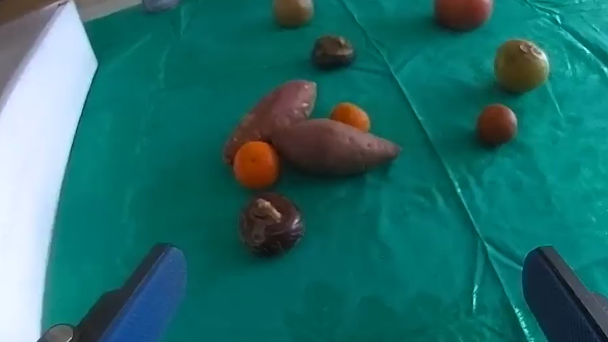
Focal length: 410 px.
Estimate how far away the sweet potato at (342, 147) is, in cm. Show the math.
Real size ≈ 8.6 cm
Endpoints: (276, 147), (399, 147)
Size in the image = 399 − 276 = 123 px
Depth = focal length × real size ÷ size in the image = 410 × 8.6 ÷ 123 = 28.7 cm
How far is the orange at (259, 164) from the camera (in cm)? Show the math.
Real size ≈ 3.3 cm
Endpoints: (233, 164), (279, 164)
Size in the image = 279 − 233 = 46 px
Depth = focal length × real size ÷ size in the image = 410 × 3.3 ÷ 46 = 29.4 cm
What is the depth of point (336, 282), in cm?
22.9
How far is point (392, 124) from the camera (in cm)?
33.2
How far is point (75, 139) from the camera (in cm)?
34.6
